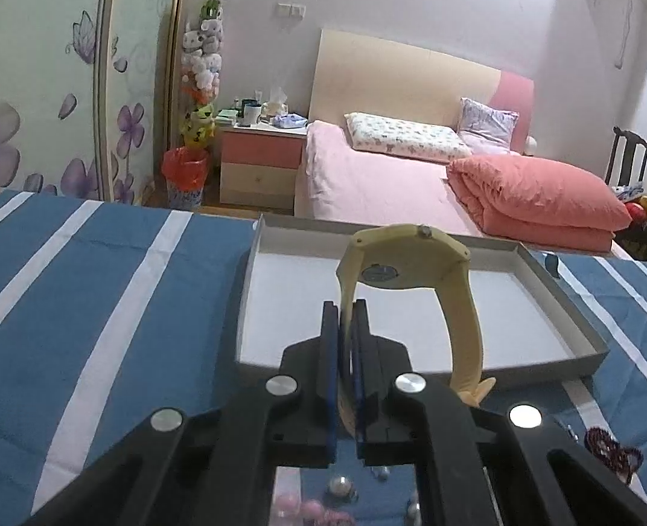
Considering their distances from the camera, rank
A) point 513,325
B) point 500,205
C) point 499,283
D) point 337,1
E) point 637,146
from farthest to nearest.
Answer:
1. point 637,146
2. point 337,1
3. point 500,205
4. point 499,283
5. point 513,325

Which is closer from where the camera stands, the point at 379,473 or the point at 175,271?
the point at 379,473

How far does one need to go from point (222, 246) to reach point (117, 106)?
4.653ft

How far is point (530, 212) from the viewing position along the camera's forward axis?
113.7cm

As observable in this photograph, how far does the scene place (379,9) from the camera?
1.796 metres

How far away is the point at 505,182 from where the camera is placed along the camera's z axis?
115.3 centimetres

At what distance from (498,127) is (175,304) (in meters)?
2.283

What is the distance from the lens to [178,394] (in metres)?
0.231

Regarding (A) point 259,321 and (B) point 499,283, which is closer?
(A) point 259,321

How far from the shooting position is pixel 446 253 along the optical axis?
0.129m

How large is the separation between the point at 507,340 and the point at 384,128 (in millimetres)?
1729

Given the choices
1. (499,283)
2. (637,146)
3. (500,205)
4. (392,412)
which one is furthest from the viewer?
(637,146)

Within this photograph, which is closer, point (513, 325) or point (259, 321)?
point (259, 321)

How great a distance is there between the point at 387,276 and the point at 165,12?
2.166m

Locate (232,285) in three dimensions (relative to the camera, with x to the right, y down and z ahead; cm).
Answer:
(-8.5, 2.2, 34.1)

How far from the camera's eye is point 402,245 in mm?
131

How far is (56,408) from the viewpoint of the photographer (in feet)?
0.627

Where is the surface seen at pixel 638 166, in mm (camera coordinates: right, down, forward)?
(2395, -653, 1989)

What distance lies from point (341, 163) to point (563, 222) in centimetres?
95.6

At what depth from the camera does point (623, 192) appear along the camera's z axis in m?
1.850

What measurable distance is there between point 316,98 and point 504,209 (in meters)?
1.337

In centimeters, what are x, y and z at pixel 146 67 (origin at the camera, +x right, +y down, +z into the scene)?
(-93.0, -96.8, 156.0)

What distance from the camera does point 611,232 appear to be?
46.87 inches
